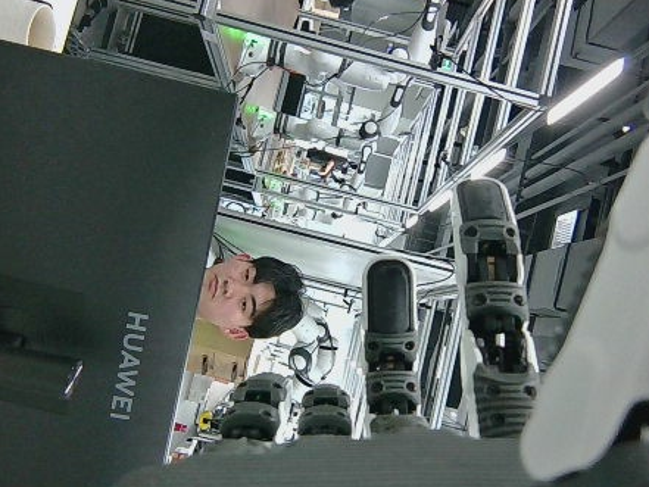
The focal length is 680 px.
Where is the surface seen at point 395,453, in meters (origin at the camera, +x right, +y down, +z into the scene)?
(0.011, 0.032, 0.102)

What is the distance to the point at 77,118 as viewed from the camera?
2.054 feet

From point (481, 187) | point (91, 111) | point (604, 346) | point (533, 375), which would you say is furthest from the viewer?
point (91, 111)

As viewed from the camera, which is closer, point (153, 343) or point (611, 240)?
point (611, 240)

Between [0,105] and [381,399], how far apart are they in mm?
546

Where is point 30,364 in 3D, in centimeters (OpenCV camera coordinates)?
(-24.5, 10.1, 57.3)

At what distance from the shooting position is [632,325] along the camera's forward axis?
7.8 cm

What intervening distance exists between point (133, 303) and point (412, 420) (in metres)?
0.477

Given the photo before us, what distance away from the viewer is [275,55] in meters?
2.901

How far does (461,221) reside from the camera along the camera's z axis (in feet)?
0.643

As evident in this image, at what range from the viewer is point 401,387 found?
21.6 cm

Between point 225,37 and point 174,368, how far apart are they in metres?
2.100

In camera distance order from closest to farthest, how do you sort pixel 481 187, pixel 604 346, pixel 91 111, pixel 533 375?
pixel 604 346 < pixel 533 375 < pixel 481 187 < pixel 91 111

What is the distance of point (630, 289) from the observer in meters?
0.080

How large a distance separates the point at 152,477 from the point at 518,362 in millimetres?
111

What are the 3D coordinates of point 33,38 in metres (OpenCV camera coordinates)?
(-0.393, -0.276, 0.939)

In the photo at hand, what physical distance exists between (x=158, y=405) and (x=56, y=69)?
322 millimetres

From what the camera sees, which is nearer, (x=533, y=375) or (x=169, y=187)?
(x=533, y=375)

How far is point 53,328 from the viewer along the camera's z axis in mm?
646

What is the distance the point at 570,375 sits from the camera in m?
0.085

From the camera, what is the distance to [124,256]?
2.087ft

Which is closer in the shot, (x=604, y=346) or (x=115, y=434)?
(x=604, y=346)

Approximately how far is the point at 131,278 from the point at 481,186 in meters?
0.496
